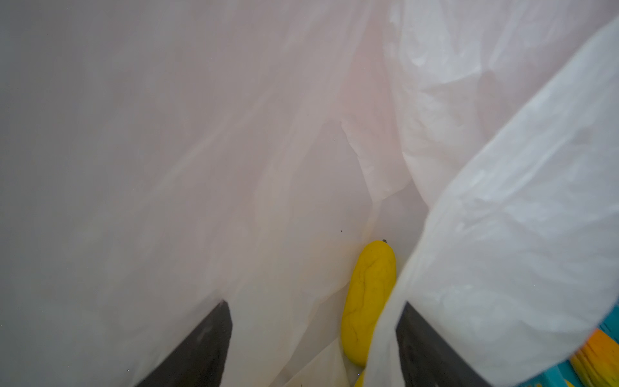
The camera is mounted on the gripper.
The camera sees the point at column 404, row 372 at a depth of 8.3 centimetres.
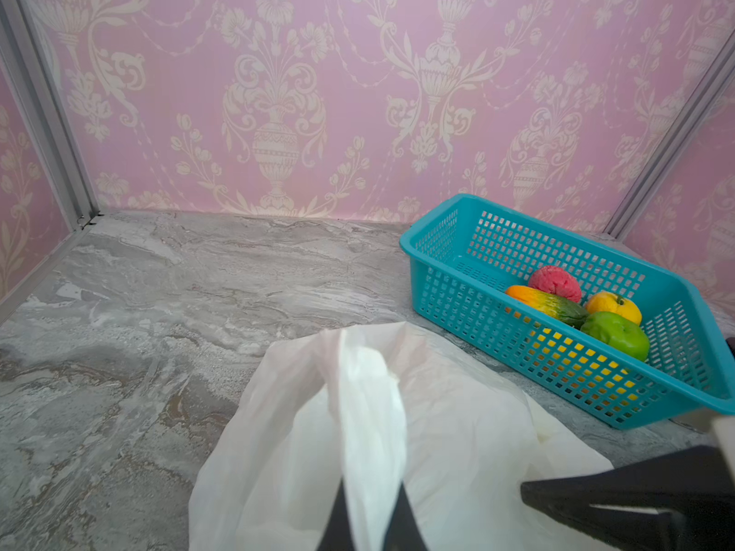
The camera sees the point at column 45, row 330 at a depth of 33.5 centimetres.
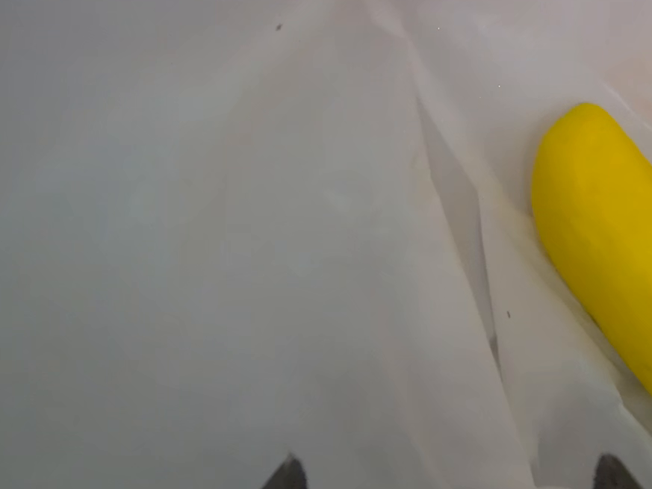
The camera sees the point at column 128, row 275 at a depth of 20.4 centimetres.
